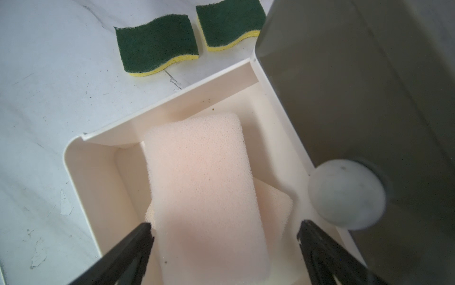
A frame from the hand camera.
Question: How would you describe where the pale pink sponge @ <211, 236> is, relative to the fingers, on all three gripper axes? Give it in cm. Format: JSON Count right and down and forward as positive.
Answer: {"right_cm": -1.0, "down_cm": 1.4, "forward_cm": 0.5}

